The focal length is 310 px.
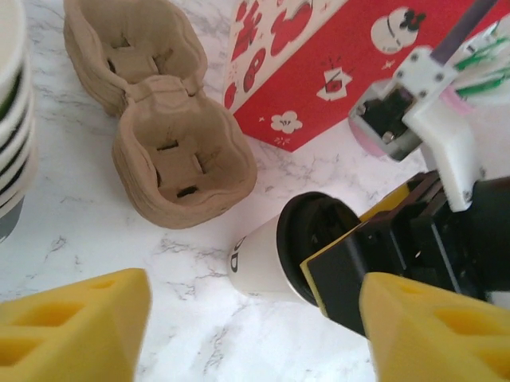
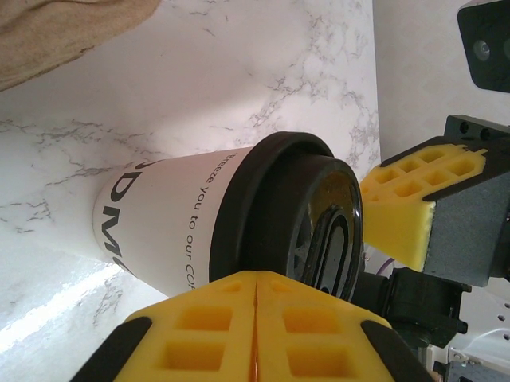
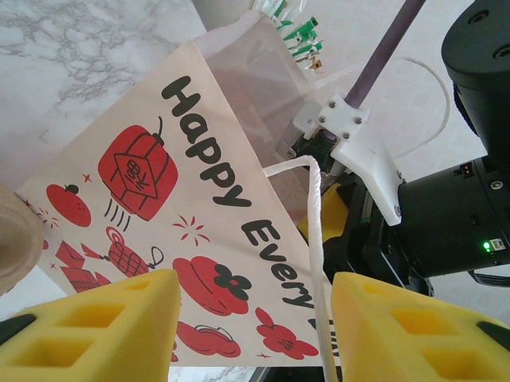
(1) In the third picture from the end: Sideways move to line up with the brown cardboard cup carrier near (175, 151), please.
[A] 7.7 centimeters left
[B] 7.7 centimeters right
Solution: [A] 7.7 centimeters left
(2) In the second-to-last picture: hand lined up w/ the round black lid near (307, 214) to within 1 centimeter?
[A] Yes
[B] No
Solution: [B] No
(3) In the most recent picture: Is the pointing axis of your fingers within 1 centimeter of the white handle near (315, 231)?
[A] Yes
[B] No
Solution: [B] No
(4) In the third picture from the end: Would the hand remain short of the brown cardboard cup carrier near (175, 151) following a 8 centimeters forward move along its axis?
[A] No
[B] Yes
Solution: [B] Yes
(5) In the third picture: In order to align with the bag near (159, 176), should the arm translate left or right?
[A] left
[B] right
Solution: [A] left
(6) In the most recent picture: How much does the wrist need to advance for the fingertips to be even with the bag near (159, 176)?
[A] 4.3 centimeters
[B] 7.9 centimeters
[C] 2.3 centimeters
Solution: [B] 7.9 centimeters
